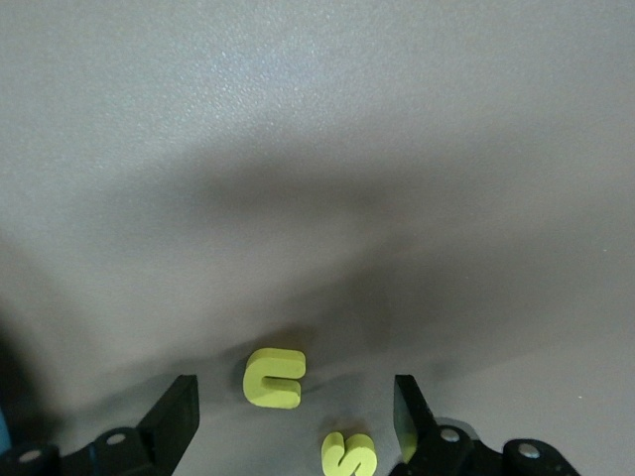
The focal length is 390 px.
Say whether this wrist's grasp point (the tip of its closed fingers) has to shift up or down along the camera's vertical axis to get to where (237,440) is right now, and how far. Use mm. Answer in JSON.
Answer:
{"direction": "down", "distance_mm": 26}

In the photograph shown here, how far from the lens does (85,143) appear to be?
132 millimetres

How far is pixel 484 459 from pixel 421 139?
0.340 feet

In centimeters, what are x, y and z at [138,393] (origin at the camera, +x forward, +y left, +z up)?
(15.9, 7.6, -6.3)

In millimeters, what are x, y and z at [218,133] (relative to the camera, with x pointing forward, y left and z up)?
(135, 36, 38)

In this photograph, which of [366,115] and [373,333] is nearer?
[366,115]

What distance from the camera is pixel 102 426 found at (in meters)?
0.162

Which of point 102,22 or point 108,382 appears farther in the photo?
point 108,382

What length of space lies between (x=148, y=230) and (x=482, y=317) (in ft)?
0.453

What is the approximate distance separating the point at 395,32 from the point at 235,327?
0.407 feet

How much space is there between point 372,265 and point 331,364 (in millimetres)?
47

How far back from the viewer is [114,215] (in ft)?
0.458

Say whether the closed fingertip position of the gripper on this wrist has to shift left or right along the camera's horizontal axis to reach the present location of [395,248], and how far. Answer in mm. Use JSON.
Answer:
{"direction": "right", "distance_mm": 39}

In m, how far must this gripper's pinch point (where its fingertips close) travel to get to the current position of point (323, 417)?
0.020

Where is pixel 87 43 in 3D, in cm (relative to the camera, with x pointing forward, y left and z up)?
(12.4, 7.6, 6.5)

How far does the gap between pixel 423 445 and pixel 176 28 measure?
0.148m

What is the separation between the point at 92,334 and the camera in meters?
0.151

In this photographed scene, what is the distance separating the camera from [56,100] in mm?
128

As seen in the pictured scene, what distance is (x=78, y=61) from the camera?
0.412 feet

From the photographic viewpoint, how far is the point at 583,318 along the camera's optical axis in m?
0.164

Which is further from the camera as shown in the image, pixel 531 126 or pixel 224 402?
pixel 224 402

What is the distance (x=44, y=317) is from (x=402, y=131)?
15.4 cm

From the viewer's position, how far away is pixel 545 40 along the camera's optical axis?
0.133 m

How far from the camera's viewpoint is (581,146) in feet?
0.473

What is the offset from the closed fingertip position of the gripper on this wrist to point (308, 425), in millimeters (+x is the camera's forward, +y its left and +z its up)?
(6, -5, -19)
